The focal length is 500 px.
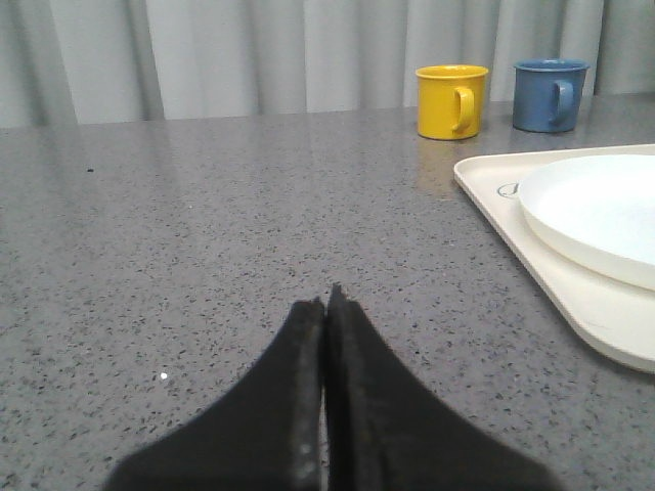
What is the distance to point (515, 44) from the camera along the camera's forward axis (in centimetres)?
68.5

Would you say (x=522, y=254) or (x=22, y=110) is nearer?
(x=522, y=254)

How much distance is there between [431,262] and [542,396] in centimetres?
11.5

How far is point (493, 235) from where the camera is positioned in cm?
33.5

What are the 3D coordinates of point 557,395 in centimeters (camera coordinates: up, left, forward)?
(-7.0, -9.2, 20.4)

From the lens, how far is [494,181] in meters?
0.422

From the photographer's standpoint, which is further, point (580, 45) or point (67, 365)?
point (580, 45)

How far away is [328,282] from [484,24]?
545 millimetres

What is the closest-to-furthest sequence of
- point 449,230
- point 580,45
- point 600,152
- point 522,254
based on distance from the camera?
point 522,254
point 449,230
point 600,152
point 580,45

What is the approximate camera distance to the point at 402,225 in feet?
1.170

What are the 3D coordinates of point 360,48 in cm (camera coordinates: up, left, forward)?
(23.9, -4.4, 69.2)

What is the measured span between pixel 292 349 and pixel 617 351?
17.5cm

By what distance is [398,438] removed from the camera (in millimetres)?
65

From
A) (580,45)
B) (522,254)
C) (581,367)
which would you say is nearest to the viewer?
(581,367)

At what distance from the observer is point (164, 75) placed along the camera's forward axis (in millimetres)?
681

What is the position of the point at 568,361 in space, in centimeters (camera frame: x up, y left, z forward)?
(-6.1, -10.5, 22.1)

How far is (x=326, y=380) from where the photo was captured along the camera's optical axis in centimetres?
10.7

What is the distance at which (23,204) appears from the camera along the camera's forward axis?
436mm

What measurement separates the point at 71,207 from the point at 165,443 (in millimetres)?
411

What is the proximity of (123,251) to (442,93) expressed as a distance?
0.354 m

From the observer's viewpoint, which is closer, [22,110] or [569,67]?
[569,67]

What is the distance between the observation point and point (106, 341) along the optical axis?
0.252 meters

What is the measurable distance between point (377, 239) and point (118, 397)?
18.5 centimetres
